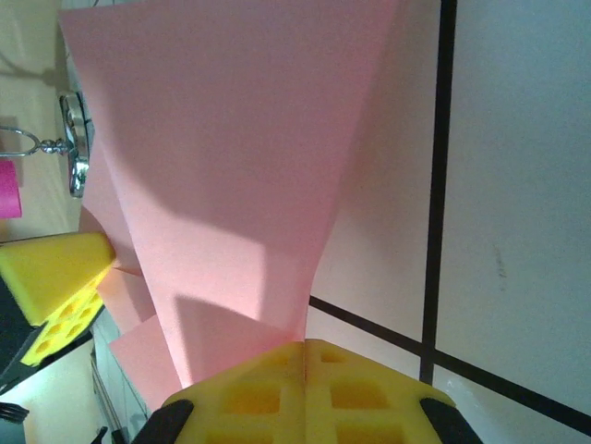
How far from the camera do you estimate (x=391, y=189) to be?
0.320 ft

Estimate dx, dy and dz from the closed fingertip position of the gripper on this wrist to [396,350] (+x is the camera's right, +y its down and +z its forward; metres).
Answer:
(0.026, 0.000, 0.009)

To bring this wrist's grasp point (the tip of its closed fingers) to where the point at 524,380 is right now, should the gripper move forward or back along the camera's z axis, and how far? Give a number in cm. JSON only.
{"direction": "back", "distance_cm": 1.7}

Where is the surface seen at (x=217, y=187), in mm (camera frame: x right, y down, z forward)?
(-24, -12, 114)

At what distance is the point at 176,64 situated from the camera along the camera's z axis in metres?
0.112

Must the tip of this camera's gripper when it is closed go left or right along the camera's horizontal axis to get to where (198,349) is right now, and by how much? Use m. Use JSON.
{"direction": "left", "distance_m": 0.035}

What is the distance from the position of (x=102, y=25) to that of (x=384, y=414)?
5.09 inches

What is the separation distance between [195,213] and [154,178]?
0.017 metres

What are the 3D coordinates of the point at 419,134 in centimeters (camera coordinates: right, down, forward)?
(3.1, -2.2, 8.9)

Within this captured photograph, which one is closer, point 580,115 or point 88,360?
point 580,115

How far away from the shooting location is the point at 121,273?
15.6 centimetres

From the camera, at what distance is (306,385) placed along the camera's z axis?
0.068 metres

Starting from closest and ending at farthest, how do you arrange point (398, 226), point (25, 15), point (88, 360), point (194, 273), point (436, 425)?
point (436, 425)
point (398, 226)
point (194, 273)
point (25, 15)
point (88, 360)

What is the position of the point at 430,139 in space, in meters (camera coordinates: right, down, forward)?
(0.032, -0.021, 0.087)

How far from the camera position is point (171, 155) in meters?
0.115

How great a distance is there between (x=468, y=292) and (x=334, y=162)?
51 mm

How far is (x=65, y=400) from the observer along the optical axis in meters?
0.659

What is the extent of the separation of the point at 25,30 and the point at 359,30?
67.8cm

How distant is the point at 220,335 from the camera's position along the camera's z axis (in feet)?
0.396

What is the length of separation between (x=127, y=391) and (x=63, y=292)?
357 millimetres

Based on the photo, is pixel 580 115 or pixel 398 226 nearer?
pixel 580 115

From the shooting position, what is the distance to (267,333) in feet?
0.389

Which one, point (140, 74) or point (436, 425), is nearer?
point (436, 425)

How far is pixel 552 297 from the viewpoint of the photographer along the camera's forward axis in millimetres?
70

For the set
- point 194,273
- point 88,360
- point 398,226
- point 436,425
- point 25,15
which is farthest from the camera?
point 88,360

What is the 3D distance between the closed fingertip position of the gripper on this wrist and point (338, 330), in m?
0.030

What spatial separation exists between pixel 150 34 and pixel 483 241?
0.362ft
